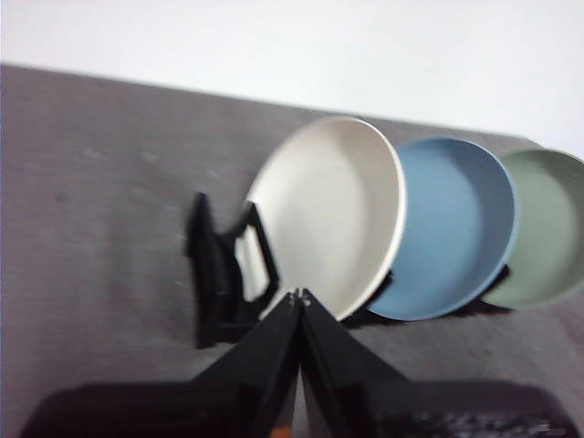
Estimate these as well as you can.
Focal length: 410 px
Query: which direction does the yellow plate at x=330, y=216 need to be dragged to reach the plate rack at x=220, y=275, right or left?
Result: left
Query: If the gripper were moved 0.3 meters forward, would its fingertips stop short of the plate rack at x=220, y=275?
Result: no
